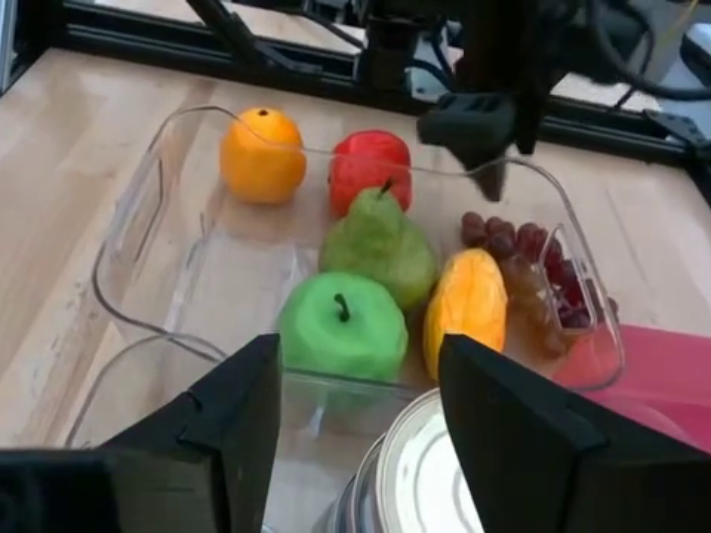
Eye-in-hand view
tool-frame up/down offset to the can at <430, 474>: down by 3 inches
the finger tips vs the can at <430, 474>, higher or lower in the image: higher
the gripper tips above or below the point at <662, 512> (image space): above
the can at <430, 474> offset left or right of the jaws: right by 1 inch
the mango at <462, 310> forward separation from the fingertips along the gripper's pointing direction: 7 inches
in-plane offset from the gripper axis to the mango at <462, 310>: right by 3 inches, then down by 3 inches
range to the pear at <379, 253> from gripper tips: 8 inches
